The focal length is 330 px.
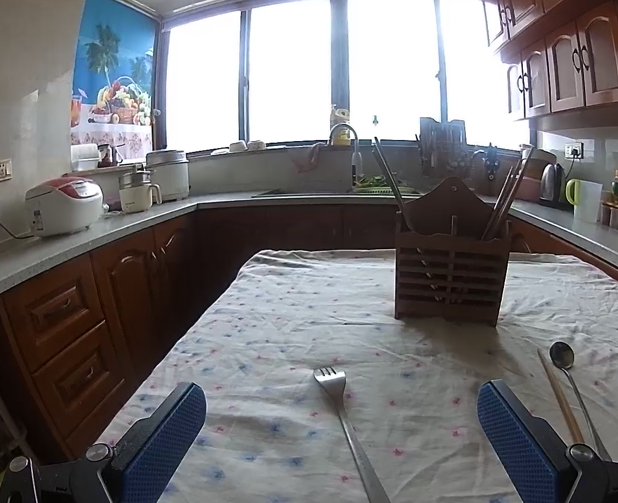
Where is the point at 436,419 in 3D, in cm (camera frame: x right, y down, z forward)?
(10.4, 13.7, 23.3)

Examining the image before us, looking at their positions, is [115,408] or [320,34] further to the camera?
[320,34]

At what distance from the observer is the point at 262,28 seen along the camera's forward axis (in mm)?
1979

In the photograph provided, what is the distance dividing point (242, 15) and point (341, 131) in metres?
1.239

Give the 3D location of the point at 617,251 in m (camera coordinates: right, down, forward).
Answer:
(0.720, -0.026, 0.531)

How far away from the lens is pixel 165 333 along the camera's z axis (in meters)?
1.301

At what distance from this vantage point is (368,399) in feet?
0.878

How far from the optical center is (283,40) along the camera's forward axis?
198.5 cm

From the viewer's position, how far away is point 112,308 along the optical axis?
0.984 meters

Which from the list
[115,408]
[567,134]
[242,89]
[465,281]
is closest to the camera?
[465,281]

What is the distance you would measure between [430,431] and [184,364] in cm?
25.9

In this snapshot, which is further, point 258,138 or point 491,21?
point 258,138

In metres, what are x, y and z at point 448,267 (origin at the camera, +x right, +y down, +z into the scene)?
(0.171, 0.017, 0.385)

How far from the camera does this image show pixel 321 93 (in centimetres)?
203.6

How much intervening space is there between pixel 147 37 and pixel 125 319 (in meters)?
2.085

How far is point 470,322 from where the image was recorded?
1.290ft

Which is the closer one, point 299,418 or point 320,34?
point 299,418

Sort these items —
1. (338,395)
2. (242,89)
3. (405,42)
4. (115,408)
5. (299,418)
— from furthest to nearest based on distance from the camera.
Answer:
(242,89), (405,42), (115,408), (338,395), (299,418)

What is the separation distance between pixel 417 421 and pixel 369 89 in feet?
6.986

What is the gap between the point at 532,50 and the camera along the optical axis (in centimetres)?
120.3

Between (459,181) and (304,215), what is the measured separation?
3.565ft

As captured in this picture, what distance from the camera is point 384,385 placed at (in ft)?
0.937

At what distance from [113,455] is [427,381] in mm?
286
